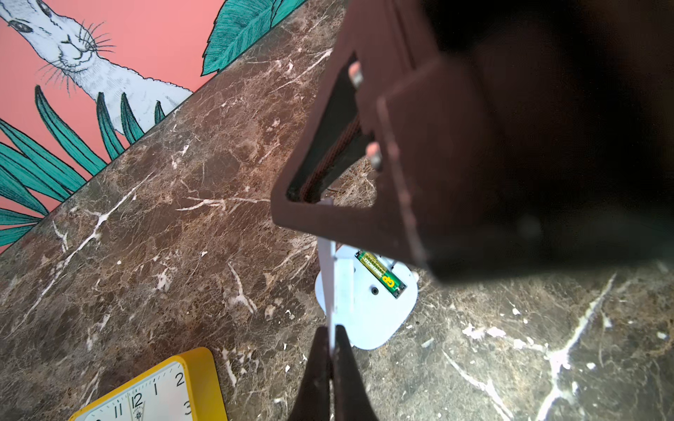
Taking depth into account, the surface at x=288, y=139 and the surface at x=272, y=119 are 47 mm apart.
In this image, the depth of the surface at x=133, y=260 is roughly 338 mm.
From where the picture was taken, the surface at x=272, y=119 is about 378 mm away.
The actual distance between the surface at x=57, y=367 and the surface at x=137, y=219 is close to 196 mm.
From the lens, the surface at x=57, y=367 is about 307 mm away.
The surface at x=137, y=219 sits 361 mm from the camera.
